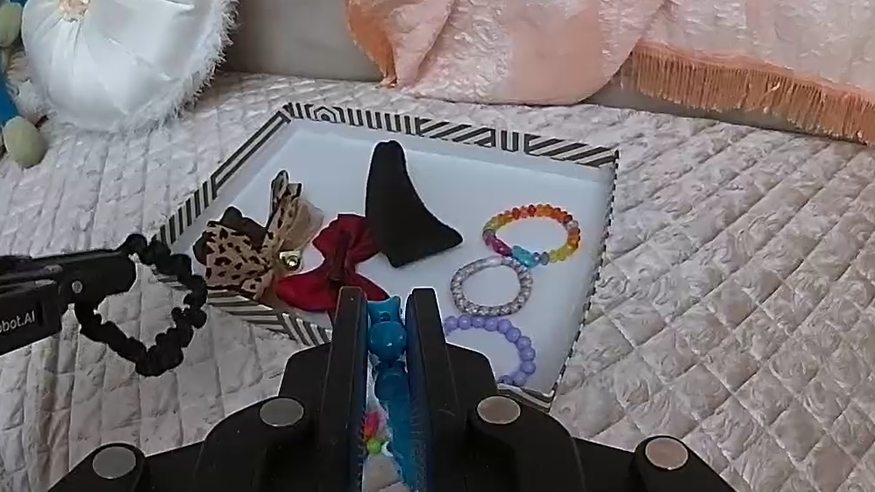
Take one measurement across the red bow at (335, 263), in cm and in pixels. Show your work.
Physical size ≈ 7.6 cm
Edge pixels: (282, 278), (378, 252)
Size in the image = √((378 − 282)² + (278 − 252)²) = 99 px
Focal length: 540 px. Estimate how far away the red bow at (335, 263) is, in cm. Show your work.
Distance from the camera = focal length × physical size ÷ size in the image = 540 × 7.6 ÷ 99 = 41.5 cm
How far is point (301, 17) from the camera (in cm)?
67.8
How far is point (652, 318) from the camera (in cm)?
32.0
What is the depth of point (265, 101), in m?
0.658
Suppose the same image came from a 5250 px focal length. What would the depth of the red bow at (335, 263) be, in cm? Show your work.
Distance from the camera = focal length × physical size ÷ size in the image = 5250 × 7.6 ÷ 99 = 403.0 cm
